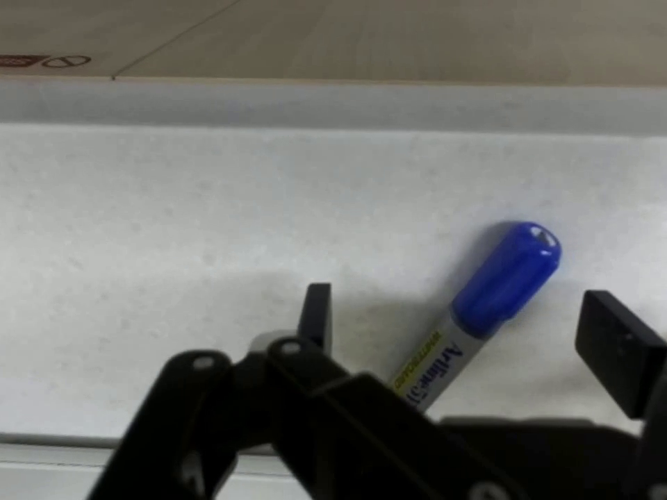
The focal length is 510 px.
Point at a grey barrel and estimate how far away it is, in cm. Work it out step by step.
Pixel: (435, 367)
Opposite edges: (419, 346), (454, 377)
Span in the image = √((454 - 419)² + (377 - 346)²) = 47 px
Physical span ≈ 1.6 cm
Distance = focal length × physical span / span in the image = 510 × 1.6 / 47 = 17.4 cm
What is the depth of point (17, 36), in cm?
31.3
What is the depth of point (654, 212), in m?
0.157
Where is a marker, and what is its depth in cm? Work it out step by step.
Pixel: (478, 312)
Opposite edges: (454, 297), (497, 331)
Span in the image = √((497 - 454)² + (331 - 297)²) = 55 px
Physical span ≈ 1.7 cm
Distance = focal length × physical span / span in the image = 510 × 1.7 / 55 = 15.8 cm
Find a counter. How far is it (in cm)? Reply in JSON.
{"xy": [125, 229], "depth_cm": 17.3}
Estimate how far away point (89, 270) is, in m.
0.185
